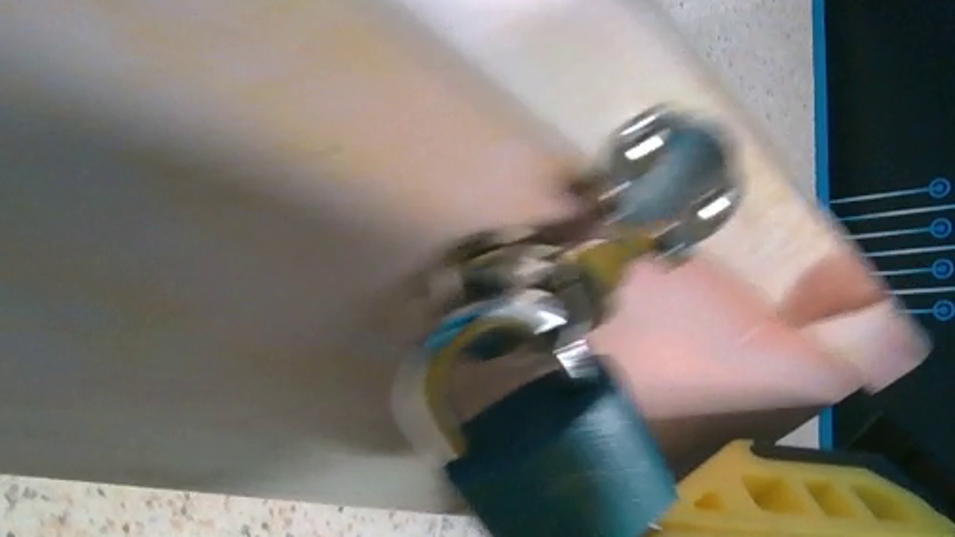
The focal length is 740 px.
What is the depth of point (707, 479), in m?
0.124
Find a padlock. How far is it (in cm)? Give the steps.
Position in the image: (557, 467)
Endpoints: (460, 494), (616, 380)
Apparent span = sqrt((616 - 460)^2 + (494 - 380)^2) = 193 px
Actual span: about 2.2 cm
Distance from the camera = focal length * actual span / apparent span = 740 * 2.2 / 193 = 8.4 cm
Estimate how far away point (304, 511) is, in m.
0.224
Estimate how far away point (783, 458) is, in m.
0.137
